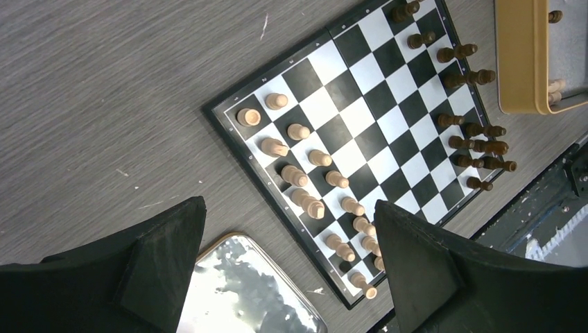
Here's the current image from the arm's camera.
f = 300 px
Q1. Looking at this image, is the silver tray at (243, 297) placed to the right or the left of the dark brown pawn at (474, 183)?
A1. left

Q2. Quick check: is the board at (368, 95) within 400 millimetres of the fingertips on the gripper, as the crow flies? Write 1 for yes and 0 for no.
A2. 1

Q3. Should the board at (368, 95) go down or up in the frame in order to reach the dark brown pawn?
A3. down

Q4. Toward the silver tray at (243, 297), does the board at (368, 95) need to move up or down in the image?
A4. down

